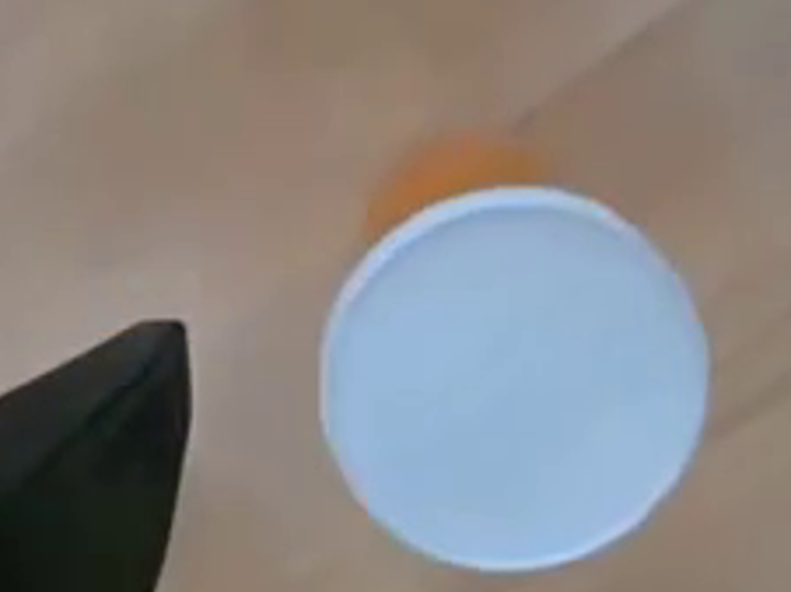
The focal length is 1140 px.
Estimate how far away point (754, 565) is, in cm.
20.8
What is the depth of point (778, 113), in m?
0.193
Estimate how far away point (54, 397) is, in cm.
8.6
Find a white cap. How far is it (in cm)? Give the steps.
Position in the image: (516, 380)
Edge pixels: (389, 535), (614, 210)
Size in the image = sqrt((614 - 389)^2 + (535 - 210)^2) = 395 px
Actual size: about 4.6 cm
Distance = focal length * actual size / size in the image = 1140 * 4.6 / 395 = 13.3 cm
